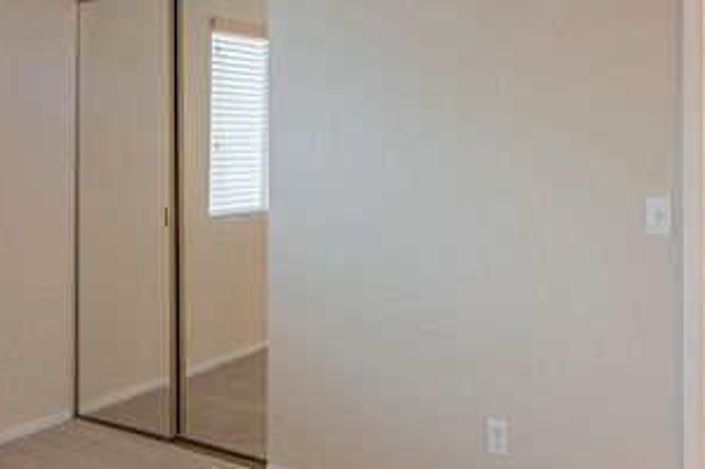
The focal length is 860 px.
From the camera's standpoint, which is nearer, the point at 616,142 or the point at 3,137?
the point at 616,142

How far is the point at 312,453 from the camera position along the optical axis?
342cm

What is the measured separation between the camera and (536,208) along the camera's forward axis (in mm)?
2807

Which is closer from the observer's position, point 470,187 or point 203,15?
point 470,187

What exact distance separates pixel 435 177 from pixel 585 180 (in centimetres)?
57

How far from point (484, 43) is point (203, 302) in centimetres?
178

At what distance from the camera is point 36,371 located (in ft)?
13.6

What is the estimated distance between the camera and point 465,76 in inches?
117

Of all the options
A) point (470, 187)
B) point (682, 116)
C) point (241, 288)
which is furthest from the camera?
point (241, 288)

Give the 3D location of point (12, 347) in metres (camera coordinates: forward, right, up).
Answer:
(4.03, -1.56, -0.53)

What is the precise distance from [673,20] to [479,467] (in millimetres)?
1589

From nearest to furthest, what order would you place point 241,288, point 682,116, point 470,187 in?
point 682,116 → point 470,187 → point 241,288

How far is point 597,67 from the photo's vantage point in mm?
2666

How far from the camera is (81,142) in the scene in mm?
4295

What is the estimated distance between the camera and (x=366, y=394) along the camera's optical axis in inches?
128

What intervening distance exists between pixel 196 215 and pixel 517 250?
167cm

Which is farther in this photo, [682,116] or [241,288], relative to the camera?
[241,288]

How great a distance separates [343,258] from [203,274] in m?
0.87

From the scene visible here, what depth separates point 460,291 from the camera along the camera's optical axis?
9.82 ft

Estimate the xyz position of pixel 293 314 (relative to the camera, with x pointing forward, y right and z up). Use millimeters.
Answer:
(3493, -236, -329)

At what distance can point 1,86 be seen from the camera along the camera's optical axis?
3.94m

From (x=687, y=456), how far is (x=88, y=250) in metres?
2.96

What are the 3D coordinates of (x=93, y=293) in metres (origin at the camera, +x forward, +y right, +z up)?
(4.27, -1.26, -0.30)
